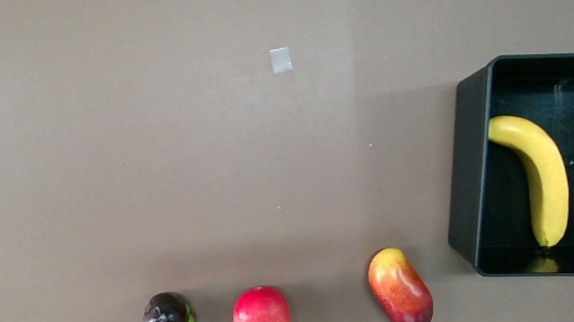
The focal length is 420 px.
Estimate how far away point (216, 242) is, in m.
0.58
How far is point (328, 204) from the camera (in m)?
0.57
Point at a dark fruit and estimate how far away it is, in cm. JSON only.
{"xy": [167, 314], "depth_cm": 55.2}
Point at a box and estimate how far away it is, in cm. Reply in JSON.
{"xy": [469, 168], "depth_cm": 49.4}
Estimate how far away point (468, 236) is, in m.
0.50
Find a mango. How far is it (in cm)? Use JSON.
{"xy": [399, 291], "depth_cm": 53.3}
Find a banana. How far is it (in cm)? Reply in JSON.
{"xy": [539, 172], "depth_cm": 51.9}
